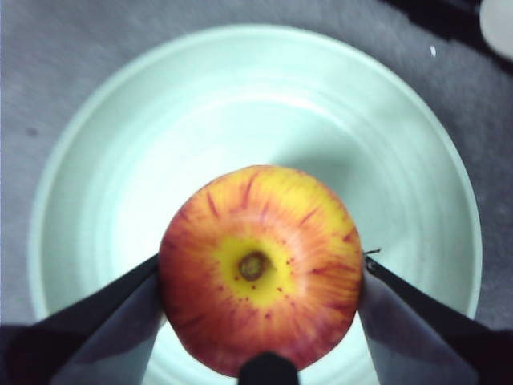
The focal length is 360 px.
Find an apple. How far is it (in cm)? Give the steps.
Location: (260, 269)
Endpoints: (159, 279), (360, 259)
Apparent span = sqrt((360 - 159)**2 + (279 - 259)**2) = 202 px
Physical span ~ 6.3 cm
Depth = focal length * physical span / apparent span = 360 * 6.3 / 202 = 11.2 cm
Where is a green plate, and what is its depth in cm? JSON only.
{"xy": [240, 104], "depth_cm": 18.4}
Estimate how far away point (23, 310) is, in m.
0.198
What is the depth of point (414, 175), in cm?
16.3
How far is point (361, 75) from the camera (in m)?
0.162
